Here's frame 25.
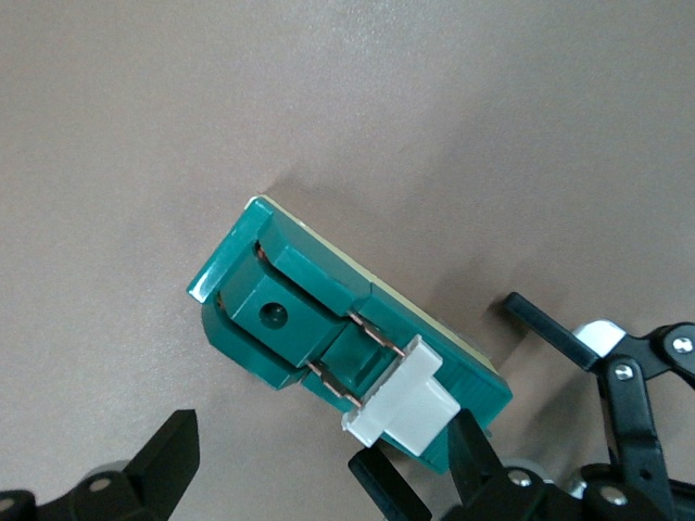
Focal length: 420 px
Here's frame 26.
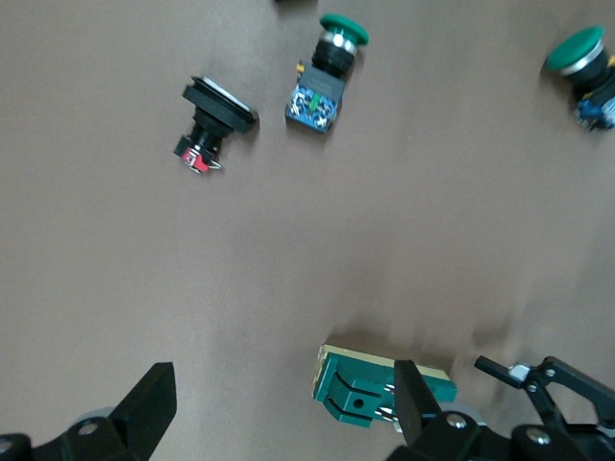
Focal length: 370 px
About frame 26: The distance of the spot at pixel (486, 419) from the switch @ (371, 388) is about 153 millimeters.
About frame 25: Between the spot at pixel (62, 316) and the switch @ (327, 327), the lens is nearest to the switch @ (327, 327).
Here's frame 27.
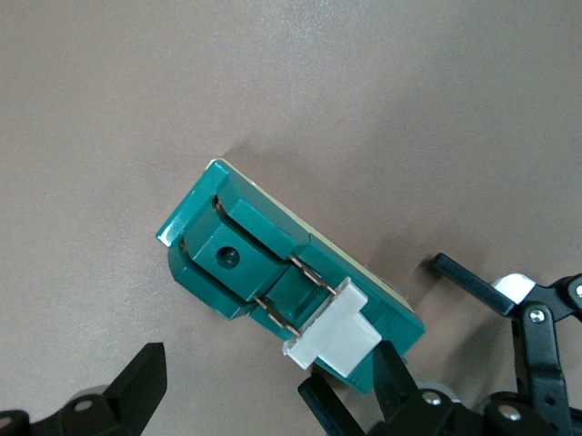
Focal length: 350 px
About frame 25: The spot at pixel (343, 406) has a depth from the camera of 147 millimeters.
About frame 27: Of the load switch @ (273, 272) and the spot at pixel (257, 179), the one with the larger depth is the spot at pixel (257, 179).
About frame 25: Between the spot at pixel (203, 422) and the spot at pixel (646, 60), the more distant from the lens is the spot at pixel (203, 422).
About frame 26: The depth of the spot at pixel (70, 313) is 309 millimeters.
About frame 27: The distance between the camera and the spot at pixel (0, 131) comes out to 162 millimeters.
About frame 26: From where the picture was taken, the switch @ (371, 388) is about 294 millimeters away.
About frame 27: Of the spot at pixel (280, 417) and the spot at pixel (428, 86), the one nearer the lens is the spot at pixel (428, 86).
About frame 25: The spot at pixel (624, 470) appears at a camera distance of 132 millimeters.
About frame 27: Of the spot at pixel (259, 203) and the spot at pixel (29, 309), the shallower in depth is the spot at pixel (259, 203).
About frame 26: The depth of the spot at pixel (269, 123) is 291 millimeters.
